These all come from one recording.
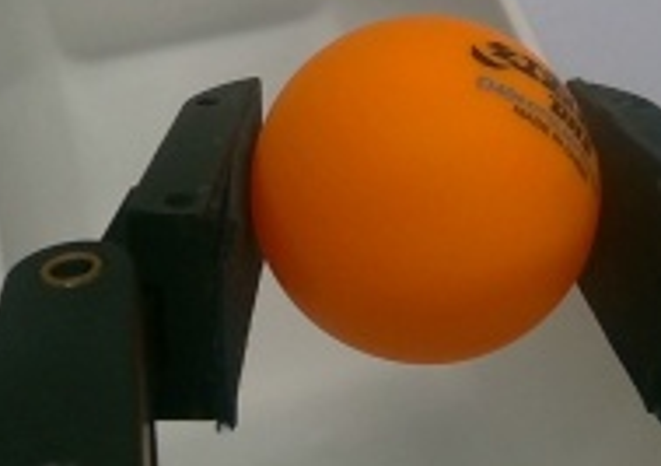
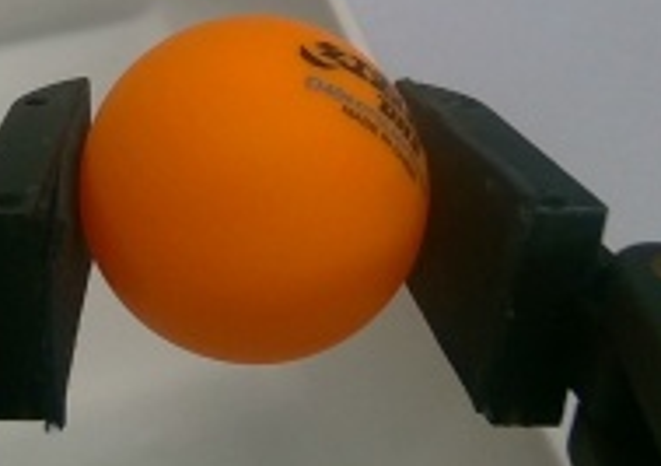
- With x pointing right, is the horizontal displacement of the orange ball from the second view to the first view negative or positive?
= positive
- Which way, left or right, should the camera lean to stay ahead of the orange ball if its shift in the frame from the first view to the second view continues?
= left
